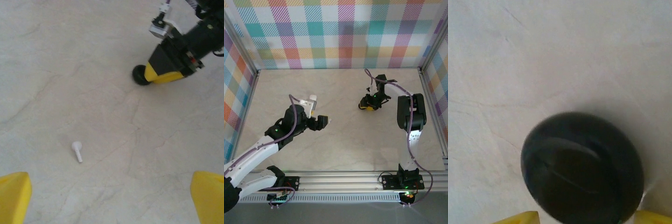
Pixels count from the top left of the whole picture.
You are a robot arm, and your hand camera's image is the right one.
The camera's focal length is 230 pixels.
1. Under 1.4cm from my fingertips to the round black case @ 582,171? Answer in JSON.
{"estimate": false}
